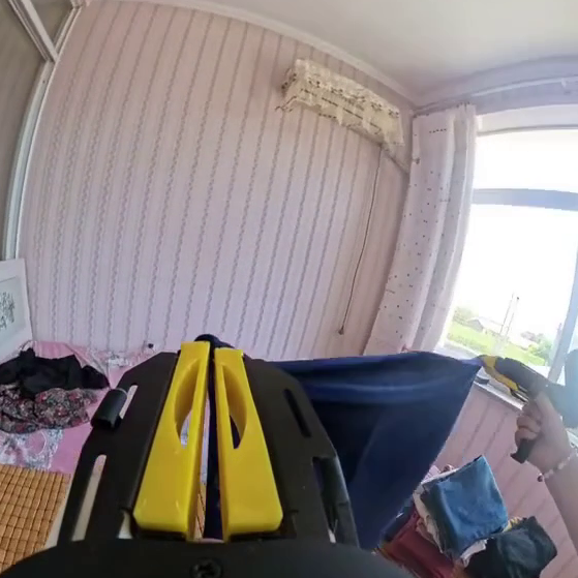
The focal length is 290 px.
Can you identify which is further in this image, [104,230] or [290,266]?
[290,266]

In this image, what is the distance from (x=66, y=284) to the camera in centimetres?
176.1

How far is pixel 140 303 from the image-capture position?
6.776ft

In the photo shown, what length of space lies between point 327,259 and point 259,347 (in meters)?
1.046

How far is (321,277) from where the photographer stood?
279.7 cm

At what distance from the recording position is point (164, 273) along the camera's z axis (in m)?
2.117

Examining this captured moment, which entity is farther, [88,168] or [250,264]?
[250,264]

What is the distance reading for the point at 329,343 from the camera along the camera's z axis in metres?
3.012

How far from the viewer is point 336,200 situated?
8.808 ft

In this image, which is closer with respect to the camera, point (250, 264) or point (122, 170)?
point (122, 170)

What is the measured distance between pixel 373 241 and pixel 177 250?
1.905 meters

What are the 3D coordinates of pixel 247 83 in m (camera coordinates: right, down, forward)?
(-0.234, -1.703, 2.110)

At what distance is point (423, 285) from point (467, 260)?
0.527 m

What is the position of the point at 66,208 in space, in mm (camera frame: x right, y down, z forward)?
(-1545, -666, 1675)

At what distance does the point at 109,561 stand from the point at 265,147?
100.61 inches

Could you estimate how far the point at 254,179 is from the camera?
90.51 inches

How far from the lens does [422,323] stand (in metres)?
2.509

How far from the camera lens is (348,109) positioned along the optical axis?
232.2 centimetres

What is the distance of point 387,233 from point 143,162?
2.352 meters

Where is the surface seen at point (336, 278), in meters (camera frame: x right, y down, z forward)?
(0.465, -0.106, 2.877)

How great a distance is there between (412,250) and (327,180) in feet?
3.379
